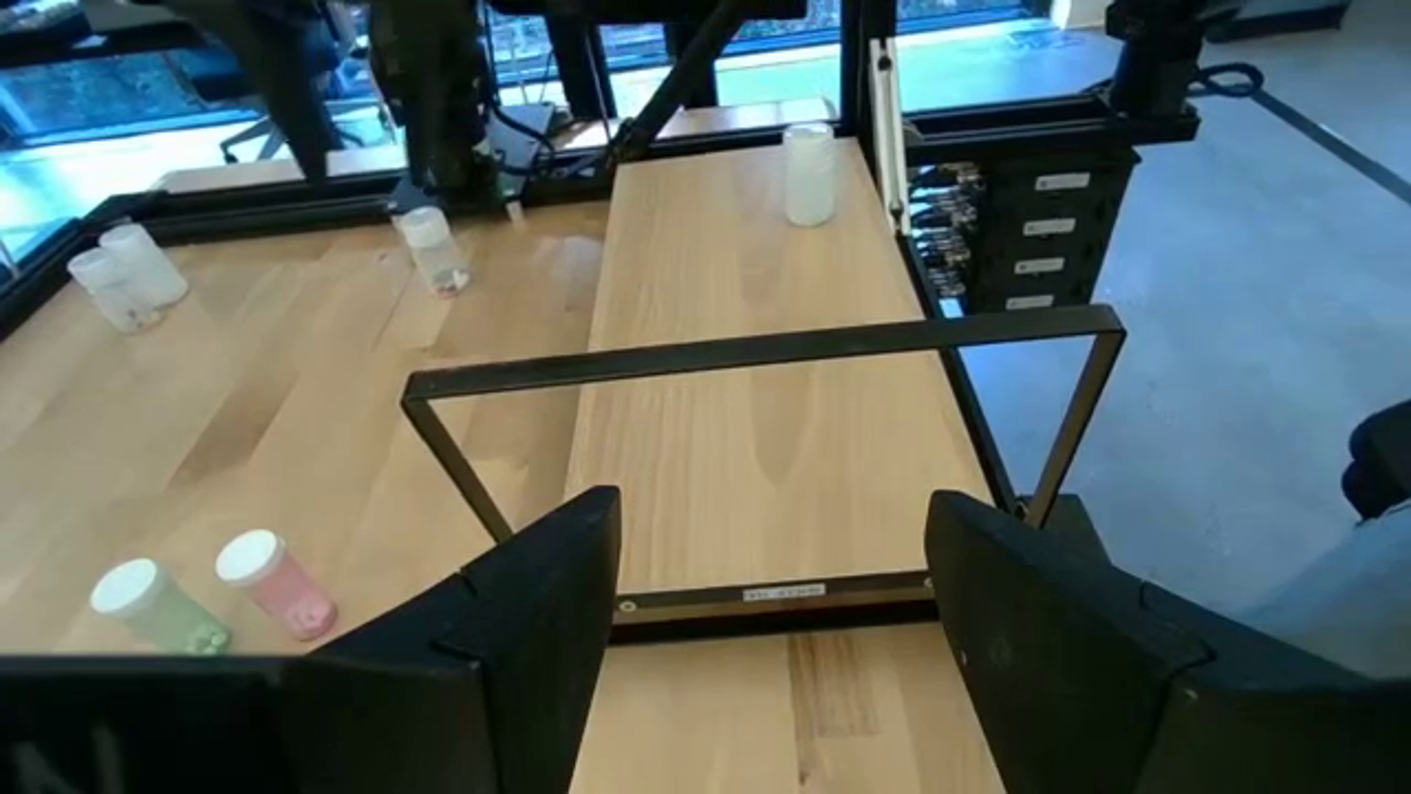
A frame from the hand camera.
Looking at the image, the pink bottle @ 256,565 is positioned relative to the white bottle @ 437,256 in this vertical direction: down.
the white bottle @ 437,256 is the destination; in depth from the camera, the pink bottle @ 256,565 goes farther
